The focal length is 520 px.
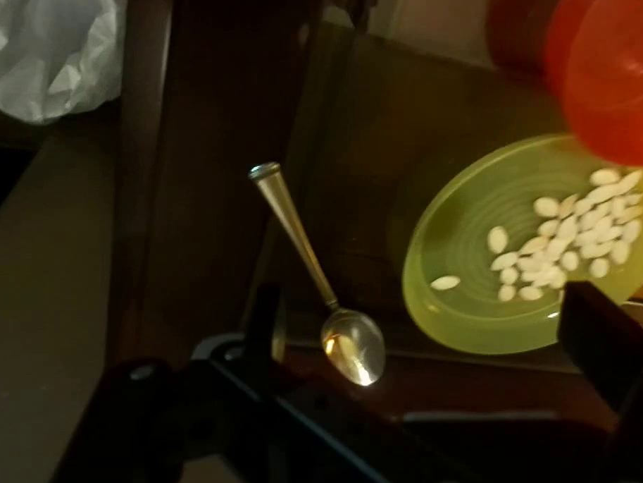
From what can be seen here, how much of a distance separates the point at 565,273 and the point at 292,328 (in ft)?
0.673

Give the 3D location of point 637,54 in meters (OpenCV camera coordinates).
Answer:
(0.173, -0.103, 0.282)

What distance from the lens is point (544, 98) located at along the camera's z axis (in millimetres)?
376

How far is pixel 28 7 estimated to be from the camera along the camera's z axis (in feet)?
2.089

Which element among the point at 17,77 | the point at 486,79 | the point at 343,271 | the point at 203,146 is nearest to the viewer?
the point at 203,146

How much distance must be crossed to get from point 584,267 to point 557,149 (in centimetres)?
11.5

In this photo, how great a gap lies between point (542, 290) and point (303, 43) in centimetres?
25.3

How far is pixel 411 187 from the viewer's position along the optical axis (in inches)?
16.01

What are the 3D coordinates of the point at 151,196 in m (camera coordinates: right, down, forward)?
(-0.096, -0.025, 0.293)

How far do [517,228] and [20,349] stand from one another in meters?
0.405

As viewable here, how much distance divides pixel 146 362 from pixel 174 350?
0.280 m

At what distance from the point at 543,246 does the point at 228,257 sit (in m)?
0.213

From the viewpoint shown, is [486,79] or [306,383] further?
[486,79]

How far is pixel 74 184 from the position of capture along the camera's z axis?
65.1cm

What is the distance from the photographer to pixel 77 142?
0.729 meters

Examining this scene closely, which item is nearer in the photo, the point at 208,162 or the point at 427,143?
the point at 208,162

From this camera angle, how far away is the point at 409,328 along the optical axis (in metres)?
0.407

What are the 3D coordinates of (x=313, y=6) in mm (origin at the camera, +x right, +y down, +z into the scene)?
(-4, -111, 244)

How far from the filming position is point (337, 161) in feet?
1.303

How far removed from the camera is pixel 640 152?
0.903 ft

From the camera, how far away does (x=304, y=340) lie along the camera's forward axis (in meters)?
0.392

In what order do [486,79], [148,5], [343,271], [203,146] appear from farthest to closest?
[343,271], [486,79], [203,146], [148,5]

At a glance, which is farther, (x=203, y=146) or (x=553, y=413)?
(x=553, y=413)
